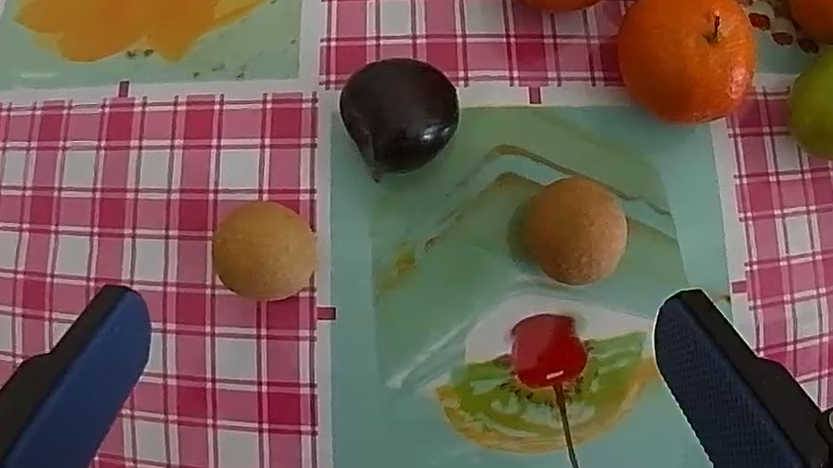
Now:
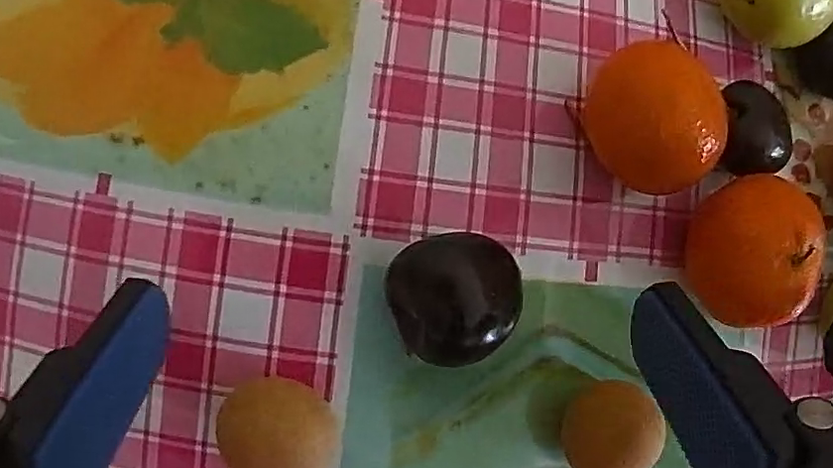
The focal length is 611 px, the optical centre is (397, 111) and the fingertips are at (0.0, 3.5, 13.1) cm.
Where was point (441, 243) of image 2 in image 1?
[376, 65]
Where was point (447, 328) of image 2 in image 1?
[390, 135]
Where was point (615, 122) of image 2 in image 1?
out of view
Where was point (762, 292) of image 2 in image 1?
[685, 70]
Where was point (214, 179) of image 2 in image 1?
[208, 67]
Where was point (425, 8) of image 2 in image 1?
out of view
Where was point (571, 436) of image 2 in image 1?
[539, 241]
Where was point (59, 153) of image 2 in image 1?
[89, 74]
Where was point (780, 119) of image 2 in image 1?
out of view
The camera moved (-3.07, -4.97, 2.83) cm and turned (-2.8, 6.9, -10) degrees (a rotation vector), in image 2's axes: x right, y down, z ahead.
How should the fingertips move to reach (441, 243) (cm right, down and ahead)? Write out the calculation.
In image 1: (376, 65)
Lens distortion: small
Without the rotation = (376, 65) rotated by (2.8, -6.9, 10) degrees = (313, 25)
Parallax in y = 25 - 243 = -218 px
Pixels from centre = 25 - 111 = -86 px
Depth = (focal length * move down - pixels from centre * move ahead) / parallax = (611 * (-4.97) - (-86) * 2.83) / (-218) = (-3036.67 - (-243.38)) / (-218) = -2793.29 / (-218) = 12.8 cm
Right of the camera = (x - centre x) * depth / focal length = (441 - 397) * 12.8 / 611 = 0.9 cm
Down from the camera = (y - centre y) * depth / focal length = (243 - 111) * 12.8 / 611 = 2.8 cm
Offset = (right, down, depth) - fingertips = (0.9, 2.8, 12.8) - (0.0, 3.5, 13.1) = (0.9, -0.7, -0.3) cm
If I closed now, would that point be between the fingertips? yes
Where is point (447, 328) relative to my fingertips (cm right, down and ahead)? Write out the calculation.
In image 1: (390, 135)
Lens distortion: small
Without the rotation = (390, 135) rotated by (2.8, -6.9, 10) degrees = (315, 97)
Parallax in y = 97 - 328 = -231 px
Pixels from centre = 97 - 111 = -14 px
Depth = (focal length * move down - pixels from centre * move ahead) / parallax = (611 * (-4.97) - (-14) * 2.83) / (-231) = (-3036.67 - (-39.62)) / (-231) = -2997.05 / (-231) = 13.0 cm
Right of the camera: about 1.1 cm
Down from the camera: about 4.9 cm
Offset = (right, down, depth) - fingertips = (1.1, 4.9, 13.0) - (0.0, 3.5, 13.1) = (1.1, 1.4, -0.1) cm
If I closed now, would that point be between the fingertips? maybe
